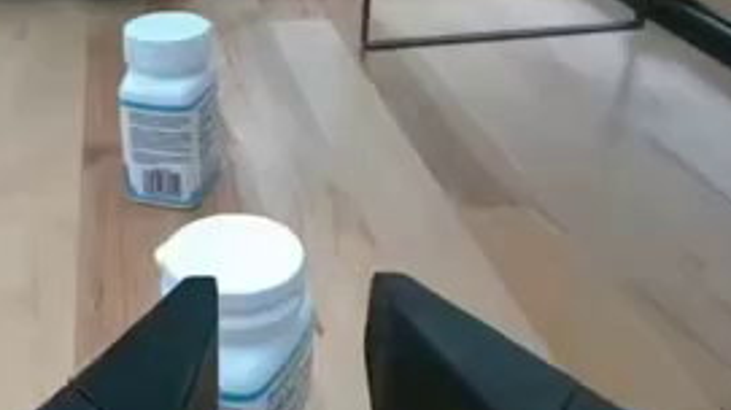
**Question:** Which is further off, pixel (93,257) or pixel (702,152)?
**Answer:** pixel (702,152)

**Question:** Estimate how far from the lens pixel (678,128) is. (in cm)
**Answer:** ~50.8 cm

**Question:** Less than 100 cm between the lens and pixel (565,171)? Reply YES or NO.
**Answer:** YES

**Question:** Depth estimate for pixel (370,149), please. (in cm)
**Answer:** ~46.2 cm

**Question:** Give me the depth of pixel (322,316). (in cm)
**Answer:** ~34.6 cm

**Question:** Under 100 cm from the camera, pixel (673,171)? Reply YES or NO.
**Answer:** YES

